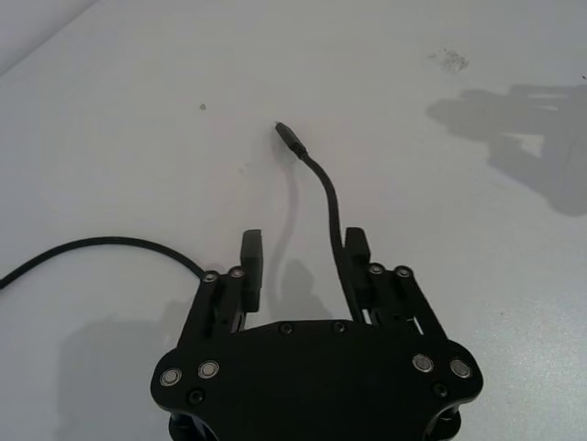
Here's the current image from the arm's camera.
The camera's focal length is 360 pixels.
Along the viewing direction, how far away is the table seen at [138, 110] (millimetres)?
239 mm.
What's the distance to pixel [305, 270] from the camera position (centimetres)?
19.2 cm.
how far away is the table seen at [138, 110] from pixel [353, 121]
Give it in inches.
5.6 in.
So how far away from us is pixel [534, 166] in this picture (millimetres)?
224 mm.
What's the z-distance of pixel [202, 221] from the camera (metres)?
0.204 m.
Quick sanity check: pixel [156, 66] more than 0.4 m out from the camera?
No.
